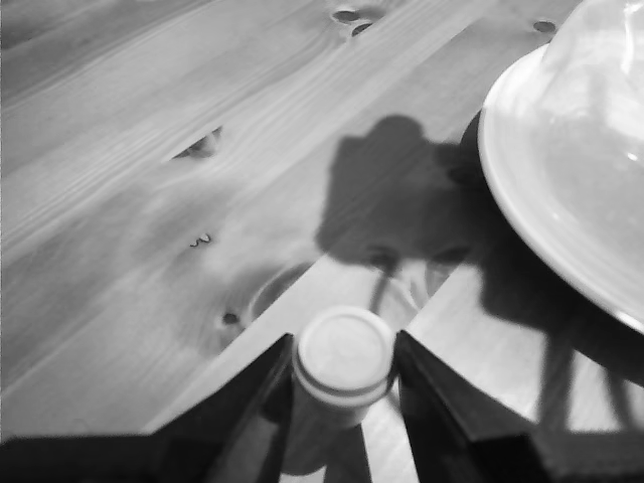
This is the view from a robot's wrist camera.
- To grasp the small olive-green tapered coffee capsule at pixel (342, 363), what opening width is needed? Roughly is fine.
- I'd say 1 in.
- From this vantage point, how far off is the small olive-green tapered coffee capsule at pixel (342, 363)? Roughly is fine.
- It's about 5 in away.
